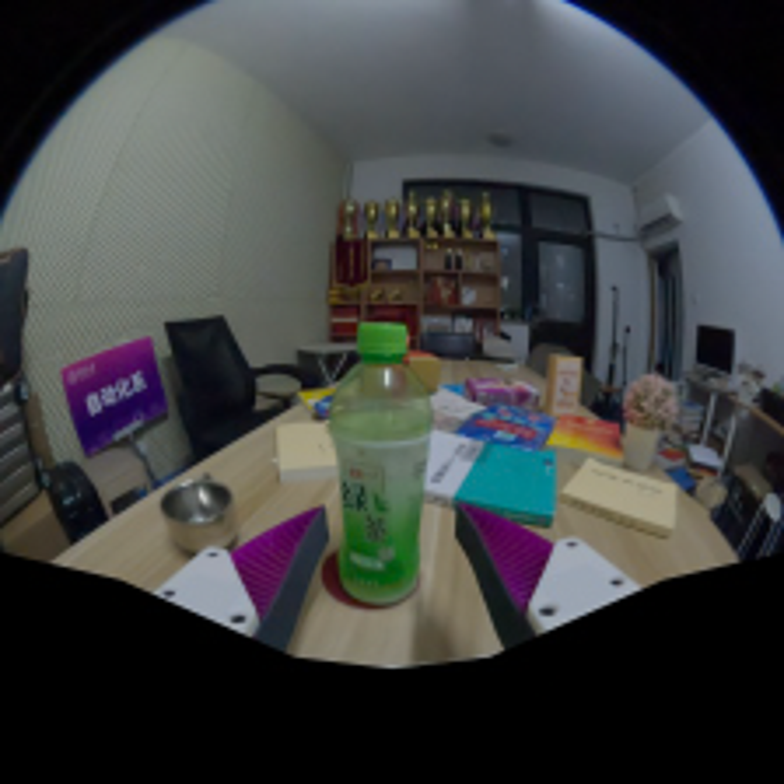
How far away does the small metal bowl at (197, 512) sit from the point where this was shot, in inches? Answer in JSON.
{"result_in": 9.7}
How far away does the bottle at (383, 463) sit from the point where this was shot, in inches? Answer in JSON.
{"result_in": 6.1}
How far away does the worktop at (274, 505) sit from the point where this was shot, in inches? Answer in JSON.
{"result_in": 12.8}
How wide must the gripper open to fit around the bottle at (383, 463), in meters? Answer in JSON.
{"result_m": 0.048}
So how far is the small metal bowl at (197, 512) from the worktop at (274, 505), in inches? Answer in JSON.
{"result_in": 3.9}
